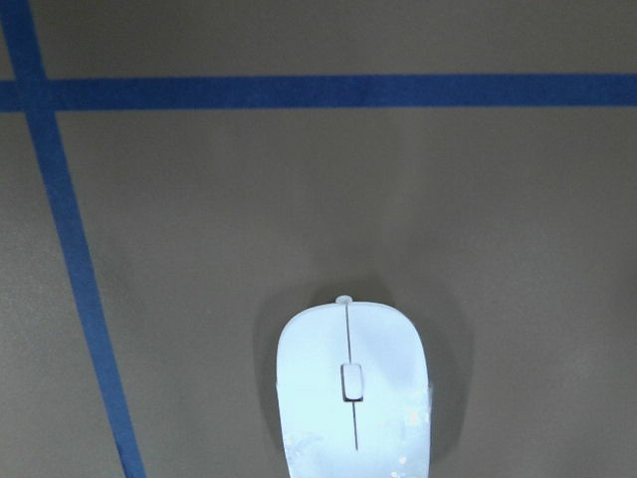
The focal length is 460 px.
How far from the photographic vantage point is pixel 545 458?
213mm

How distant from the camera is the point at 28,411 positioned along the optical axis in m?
0.205

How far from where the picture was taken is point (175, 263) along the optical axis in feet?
0.564

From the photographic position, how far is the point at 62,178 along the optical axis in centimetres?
15.8

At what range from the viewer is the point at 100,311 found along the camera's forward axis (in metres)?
0.182

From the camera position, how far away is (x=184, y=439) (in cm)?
21.1

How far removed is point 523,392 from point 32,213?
0.675 ft

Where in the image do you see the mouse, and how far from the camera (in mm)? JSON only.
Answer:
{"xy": [353, 392], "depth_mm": 170}

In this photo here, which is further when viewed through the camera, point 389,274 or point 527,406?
point 527,406

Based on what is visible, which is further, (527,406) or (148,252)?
(527,406)

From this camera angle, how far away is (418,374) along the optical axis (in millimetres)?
169

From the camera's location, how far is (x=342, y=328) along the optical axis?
166mm

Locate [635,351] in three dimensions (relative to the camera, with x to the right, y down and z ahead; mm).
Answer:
(129, 45, 187)

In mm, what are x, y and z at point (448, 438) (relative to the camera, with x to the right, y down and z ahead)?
(59, 89, 208)

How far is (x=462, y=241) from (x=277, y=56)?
0.294 ft

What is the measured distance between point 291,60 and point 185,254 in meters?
0.078

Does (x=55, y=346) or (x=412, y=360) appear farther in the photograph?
(x=55, y=346)

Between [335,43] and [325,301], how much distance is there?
0.092m
